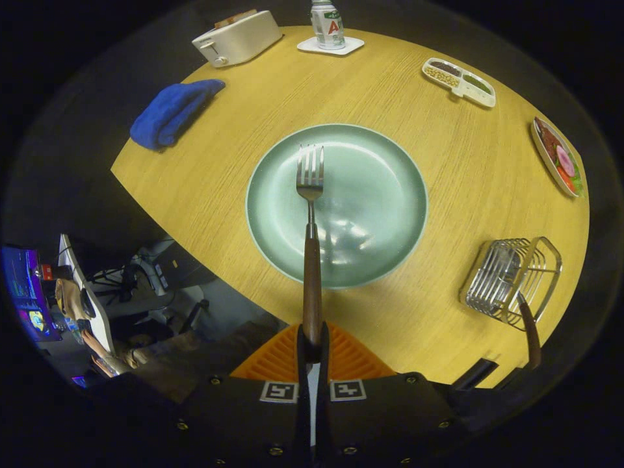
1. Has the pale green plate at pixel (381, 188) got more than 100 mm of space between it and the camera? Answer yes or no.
yes
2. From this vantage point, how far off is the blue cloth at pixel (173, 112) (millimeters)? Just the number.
259
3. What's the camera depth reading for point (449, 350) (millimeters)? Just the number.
213
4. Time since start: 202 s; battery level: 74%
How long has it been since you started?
202 s
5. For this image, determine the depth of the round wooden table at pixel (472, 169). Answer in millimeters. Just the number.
235
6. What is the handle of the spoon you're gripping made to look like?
It's a fork; the handle looks wooden.
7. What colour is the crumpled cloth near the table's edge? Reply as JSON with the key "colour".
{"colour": "blue"}
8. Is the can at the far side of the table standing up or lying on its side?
The can is standing upright.
